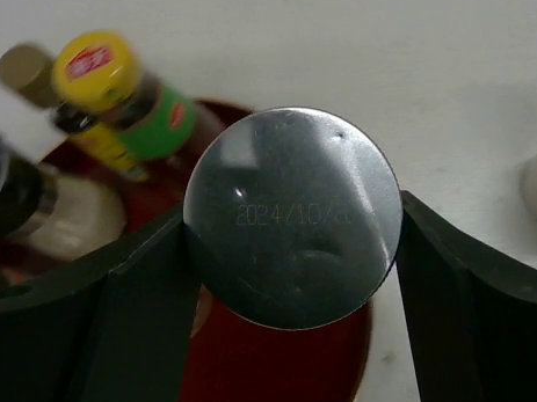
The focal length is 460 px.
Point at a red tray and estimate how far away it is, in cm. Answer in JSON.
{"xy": [247, 371], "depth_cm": 30.8}
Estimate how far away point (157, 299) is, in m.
0.099
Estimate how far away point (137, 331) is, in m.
0.088
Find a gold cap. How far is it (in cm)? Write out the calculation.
Pixel: (26, 65)
Edges: (19, 95), (47, 53)
Size in the image = √((47 − 19)² + (95 − 53)²) = 50 px
True size ≈ 2.6 cm
Depth = focal length × true size / size in the image = 460 × 2.6 / 50 = 23.9 cm
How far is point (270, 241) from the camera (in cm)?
11.2
